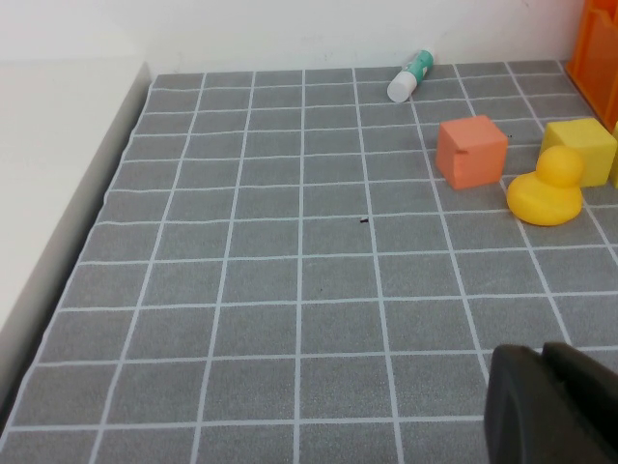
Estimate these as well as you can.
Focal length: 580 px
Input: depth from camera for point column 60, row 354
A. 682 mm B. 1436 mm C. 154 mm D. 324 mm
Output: D
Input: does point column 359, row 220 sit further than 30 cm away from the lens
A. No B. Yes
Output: B
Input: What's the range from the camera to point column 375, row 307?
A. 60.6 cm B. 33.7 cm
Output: B
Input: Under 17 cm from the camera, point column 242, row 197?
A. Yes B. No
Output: B
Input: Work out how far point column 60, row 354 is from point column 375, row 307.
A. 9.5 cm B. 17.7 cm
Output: B
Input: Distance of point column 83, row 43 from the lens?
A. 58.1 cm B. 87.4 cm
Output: A
